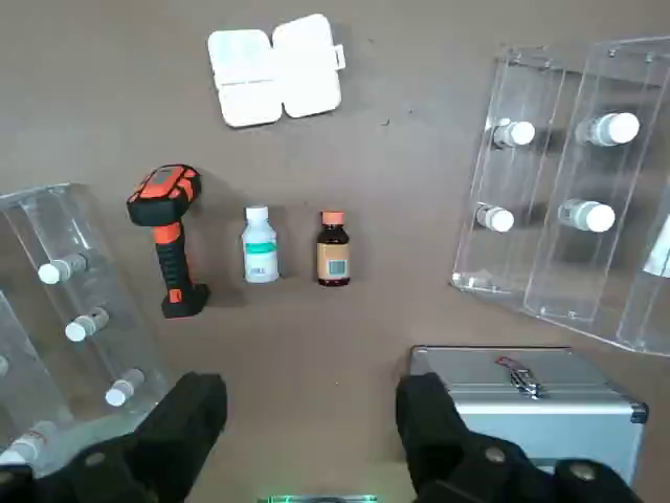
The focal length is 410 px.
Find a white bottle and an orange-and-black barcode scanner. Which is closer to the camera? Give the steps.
White bottle: at (259, 236), depth ≈ 52.8 cm
Orange-and-black barcode scanner: at (159, 201), depth ≈ 46.4 cm
Comparison: 46.4 < 52.8
Answer: orange-and-black barcode scanner
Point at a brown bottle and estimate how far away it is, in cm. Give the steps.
Location: (333, 240)
Endpoints: (333, 212), (333, 285)
Size in pixels = 285 - 212 = 73 px
Real size ≈ 9.7 cm
Depth = focal length * real size / size in pixels = 410 * 9.7 / 73 = 54.5 cm
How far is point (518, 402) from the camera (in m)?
0.460
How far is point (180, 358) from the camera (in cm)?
61.1
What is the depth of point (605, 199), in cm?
55.0
